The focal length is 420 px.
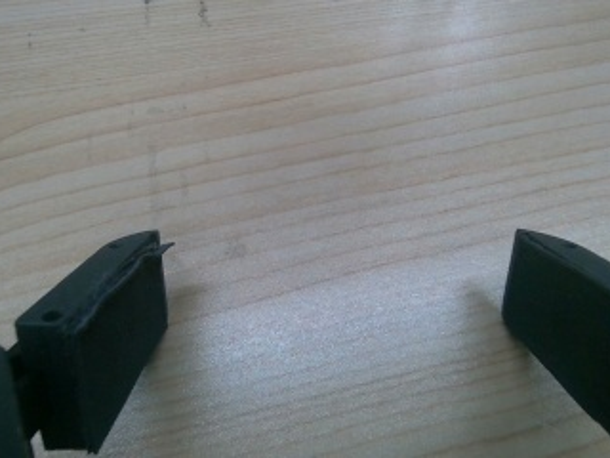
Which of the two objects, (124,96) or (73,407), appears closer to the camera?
(73,407)

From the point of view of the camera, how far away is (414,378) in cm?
10.0

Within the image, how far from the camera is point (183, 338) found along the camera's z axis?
103mm

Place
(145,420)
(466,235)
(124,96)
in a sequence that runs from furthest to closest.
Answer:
(124,96), (466,235), (145,420)

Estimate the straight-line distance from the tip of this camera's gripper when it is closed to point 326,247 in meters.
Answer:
0.003

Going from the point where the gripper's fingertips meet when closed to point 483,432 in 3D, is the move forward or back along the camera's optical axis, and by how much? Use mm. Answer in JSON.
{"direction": "back", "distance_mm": 18}

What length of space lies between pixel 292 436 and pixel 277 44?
12.8 centimetres

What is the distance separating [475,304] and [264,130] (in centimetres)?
8.1

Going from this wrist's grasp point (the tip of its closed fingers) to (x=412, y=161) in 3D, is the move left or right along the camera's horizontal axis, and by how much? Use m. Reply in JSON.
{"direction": "right", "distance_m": 0.027}

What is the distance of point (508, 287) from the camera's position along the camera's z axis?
0.302ft

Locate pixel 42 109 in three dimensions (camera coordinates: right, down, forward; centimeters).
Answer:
(-8.8, -4.0, 13.5)

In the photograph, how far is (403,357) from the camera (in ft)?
0.34

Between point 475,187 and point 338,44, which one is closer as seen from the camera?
point 475,187

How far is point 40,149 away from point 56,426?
9.8cm

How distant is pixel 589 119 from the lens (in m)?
0.14

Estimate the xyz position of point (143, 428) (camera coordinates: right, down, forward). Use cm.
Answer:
(-3.7, 4.6, 9.4)

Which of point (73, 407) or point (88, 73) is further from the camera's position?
point (88, 73)

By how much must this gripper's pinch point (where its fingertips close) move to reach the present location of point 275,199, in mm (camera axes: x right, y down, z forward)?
(-15, -16, 8)

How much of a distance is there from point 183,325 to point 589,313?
87mm

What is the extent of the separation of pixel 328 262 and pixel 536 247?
0.163 ft

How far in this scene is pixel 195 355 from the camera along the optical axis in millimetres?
101

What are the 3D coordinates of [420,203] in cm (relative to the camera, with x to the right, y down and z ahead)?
(3.4, -0.7, 12.2)

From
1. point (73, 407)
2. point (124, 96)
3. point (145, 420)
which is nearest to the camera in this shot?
point (73, 407)

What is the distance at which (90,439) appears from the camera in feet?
0.20

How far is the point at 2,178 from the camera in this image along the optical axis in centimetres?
12.3

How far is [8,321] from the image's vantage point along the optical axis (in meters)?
0.10
